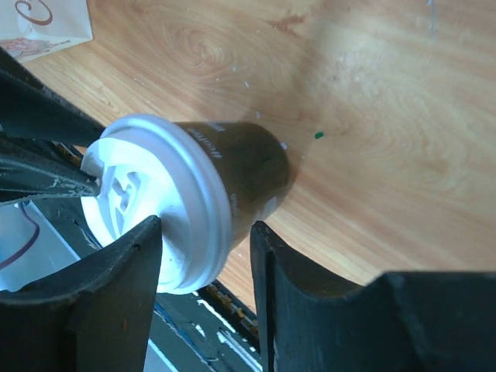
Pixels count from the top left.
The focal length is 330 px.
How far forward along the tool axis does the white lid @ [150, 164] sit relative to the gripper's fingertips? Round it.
Looks like 1cm.

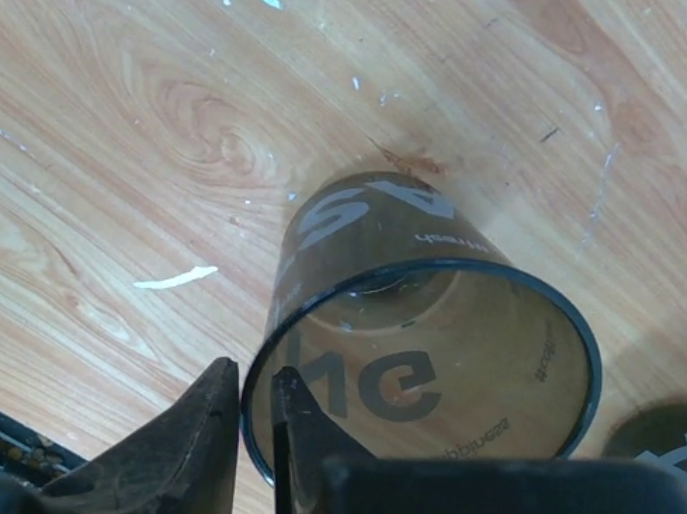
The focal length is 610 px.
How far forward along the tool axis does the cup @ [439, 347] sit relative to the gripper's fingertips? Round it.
Looks like 4cm.

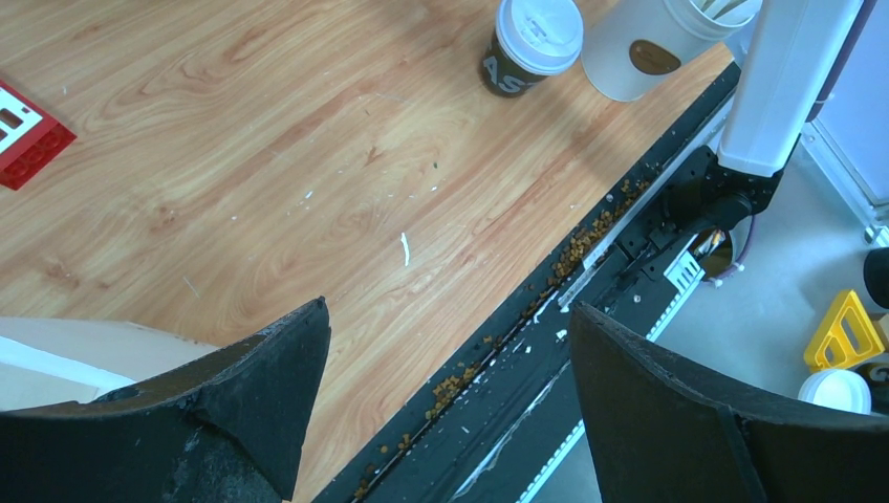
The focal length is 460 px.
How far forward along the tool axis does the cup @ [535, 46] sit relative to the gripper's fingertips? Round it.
Looks like 33cm.

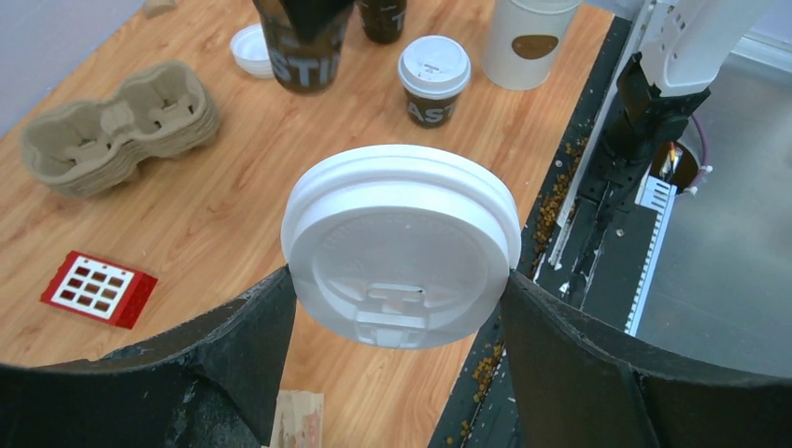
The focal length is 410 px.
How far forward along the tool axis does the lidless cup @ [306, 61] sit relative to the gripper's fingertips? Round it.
Looks like 28cm.

